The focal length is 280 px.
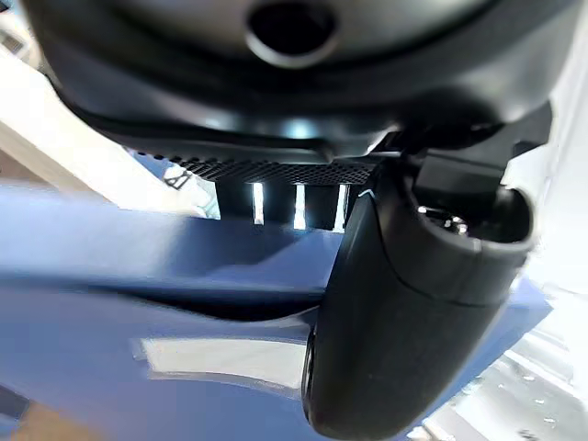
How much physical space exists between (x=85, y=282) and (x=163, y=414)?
0.098 metres

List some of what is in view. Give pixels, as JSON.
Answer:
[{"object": "blue cover", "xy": [138, 295]}]

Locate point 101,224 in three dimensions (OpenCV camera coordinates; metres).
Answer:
(-0.072, -0.003, 0.098)

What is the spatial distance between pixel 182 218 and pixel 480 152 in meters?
0.094

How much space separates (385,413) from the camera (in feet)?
0.256

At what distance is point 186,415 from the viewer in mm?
145

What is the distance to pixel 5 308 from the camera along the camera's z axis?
0.309 feet

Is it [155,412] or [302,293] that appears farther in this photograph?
[155,412]

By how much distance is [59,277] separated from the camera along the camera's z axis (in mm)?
87

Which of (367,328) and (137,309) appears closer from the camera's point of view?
(367,328)

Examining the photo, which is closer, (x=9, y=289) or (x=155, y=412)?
(x=9, y=289)

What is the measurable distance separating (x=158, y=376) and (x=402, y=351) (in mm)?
106

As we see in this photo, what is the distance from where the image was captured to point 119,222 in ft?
0.324

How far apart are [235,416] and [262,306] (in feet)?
0.310

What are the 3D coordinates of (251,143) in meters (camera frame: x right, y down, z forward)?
(-0.012, -0.019, 0.061)

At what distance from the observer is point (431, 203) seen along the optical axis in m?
0.061

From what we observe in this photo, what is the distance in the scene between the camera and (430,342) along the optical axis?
0.064m

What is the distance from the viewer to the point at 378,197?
0.062m
